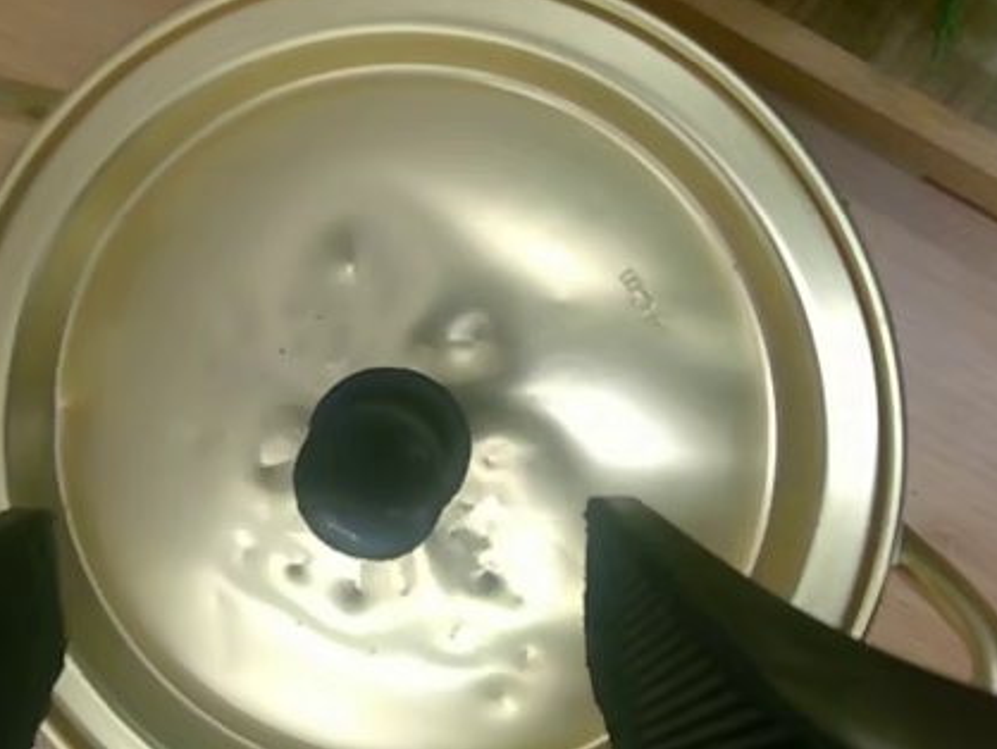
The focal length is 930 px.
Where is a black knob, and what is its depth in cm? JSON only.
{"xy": [382, 459], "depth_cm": 13.7}
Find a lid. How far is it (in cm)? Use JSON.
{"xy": [456, 172], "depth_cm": 16.2}
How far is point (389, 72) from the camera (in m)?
0.163
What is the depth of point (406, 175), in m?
0.163
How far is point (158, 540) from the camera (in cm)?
17.4
